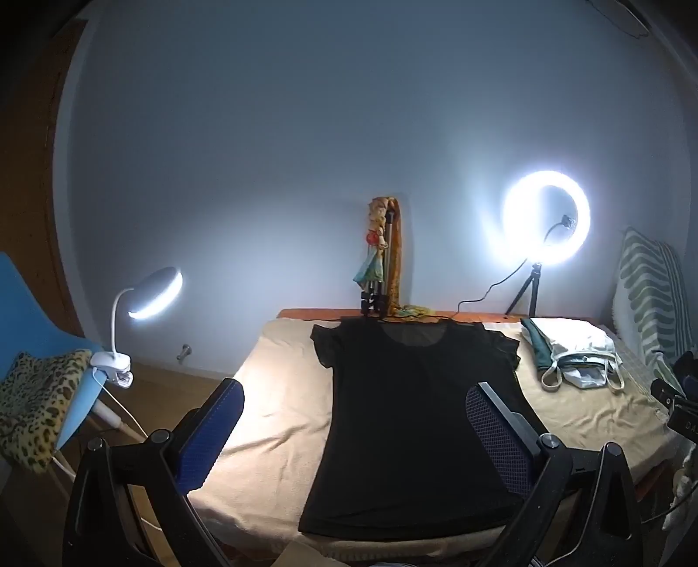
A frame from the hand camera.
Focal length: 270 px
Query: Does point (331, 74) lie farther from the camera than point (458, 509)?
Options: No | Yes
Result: Yes
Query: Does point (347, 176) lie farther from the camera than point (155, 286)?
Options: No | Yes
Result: Yes
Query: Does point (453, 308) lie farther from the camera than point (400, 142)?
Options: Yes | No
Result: Yes
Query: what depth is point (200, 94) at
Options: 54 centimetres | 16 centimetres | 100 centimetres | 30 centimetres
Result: 54 centimetres
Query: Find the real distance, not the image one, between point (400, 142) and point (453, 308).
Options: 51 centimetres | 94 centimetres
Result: 51 centimetres
